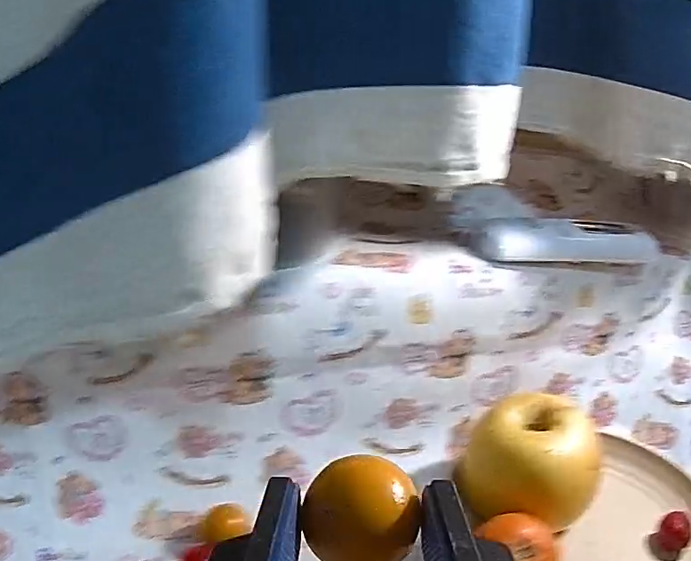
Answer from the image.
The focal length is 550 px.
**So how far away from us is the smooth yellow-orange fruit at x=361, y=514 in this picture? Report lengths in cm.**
Somewhere near 10.7cm.

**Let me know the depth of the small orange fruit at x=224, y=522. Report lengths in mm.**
Estimated at 276mm.

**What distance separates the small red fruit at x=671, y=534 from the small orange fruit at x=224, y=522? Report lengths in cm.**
Roughly 27.2cm in a straight line.

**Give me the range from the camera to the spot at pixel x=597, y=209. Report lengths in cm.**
About 46.5cm from the camera.

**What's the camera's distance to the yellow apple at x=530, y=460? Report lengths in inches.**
That's 10.5in.

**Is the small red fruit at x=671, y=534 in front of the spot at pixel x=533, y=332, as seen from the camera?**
yes

